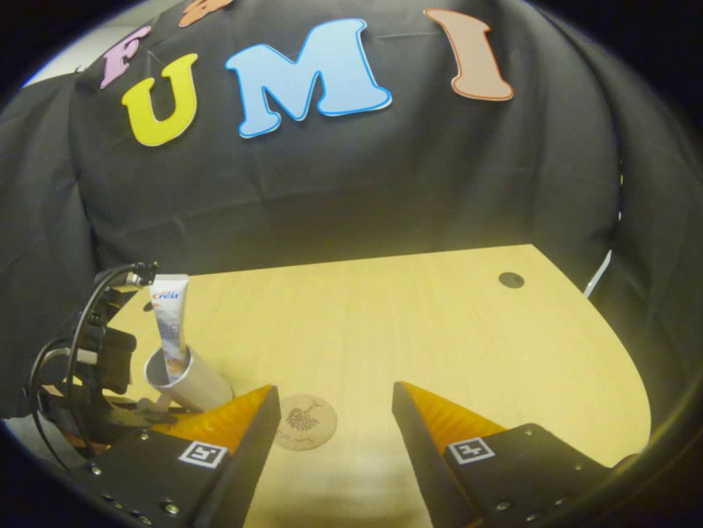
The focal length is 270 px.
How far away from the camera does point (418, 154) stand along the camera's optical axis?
49.0 centimetres

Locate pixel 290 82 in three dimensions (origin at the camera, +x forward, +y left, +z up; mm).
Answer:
(438, 127, 464)

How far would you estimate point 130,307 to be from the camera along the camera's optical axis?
1.777 ft

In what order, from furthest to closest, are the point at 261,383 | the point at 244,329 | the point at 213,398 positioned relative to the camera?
the point at 244,329 → the point at 261,383 → the point at 213,398

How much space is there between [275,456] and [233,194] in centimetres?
63.9

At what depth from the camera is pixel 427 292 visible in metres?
0.468

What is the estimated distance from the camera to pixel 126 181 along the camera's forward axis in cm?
57.2

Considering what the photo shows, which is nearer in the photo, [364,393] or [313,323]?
[364,393]

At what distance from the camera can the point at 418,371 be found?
31.1 cm

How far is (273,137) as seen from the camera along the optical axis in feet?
1.699

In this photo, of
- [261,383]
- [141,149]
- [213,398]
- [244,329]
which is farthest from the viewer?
[141,149]

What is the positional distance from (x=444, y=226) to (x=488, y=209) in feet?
0.390

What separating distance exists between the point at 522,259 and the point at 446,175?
10.81 inches

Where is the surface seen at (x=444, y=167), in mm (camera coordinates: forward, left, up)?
(495, -199, 233)

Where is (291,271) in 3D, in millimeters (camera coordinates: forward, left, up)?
(622, 146, -20)

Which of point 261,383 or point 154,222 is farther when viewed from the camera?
point 154,222

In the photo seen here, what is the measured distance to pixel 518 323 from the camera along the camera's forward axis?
34.8cm

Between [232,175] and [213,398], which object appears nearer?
[213,398]

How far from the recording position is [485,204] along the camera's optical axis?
526 millimetres

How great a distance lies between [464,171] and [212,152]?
60.5 centimetres

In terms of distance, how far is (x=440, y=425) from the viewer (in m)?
0.091

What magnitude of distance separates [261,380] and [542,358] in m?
0.404

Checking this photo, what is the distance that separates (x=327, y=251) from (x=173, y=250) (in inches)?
20.06
